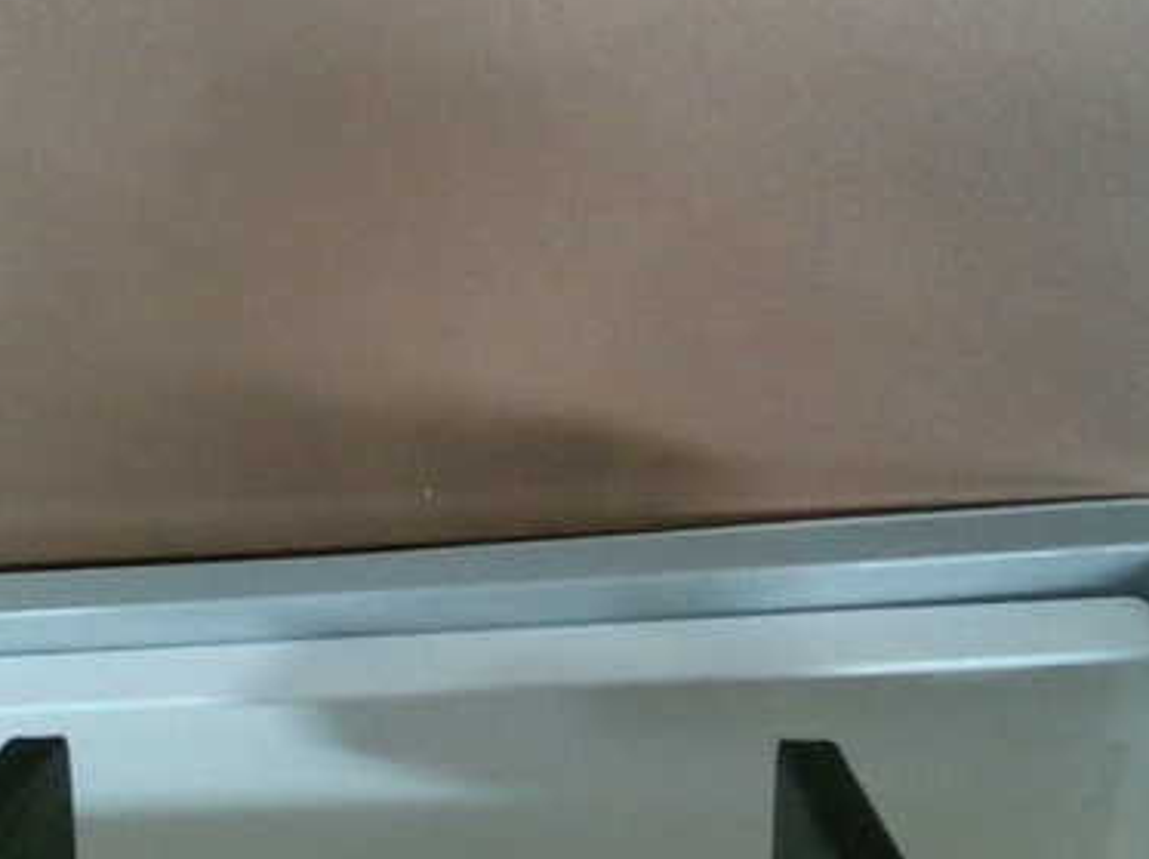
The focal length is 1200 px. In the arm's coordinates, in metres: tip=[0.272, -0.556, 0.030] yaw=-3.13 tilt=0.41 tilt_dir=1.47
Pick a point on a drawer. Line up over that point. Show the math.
Drawer: at (429, 608)
Going straight down, the gripper lands at: (433, 731)
Gap right in the image ≈ -0.001 m
Gap up in the image ≈ 0.016 m
Image right, in the arm's axes = (cos(yaw), sin(yaw)) = (cos(-3.13), sin(-3.13)) = (-1.000, -0.012)
Image up, in the arm's axes = (-sin(yaw), cos(yaw)) = (0.012, -1.000)
Move = gap right × image right + gap up × image up = -0.001 × (-1.000, -0.012) + 0.016 × (0.012, -1.000) = (0.001, -0.016) m
Target = tip + move = (0.272, -0.556) + (0.001, -0.016) = (0.273, -0.572) m
Distance to move = √(0.001² + (-0.016)²) = 0.016 m
Lined up before the move (within 0.02 m)? 0.016 < 0.02, so yes
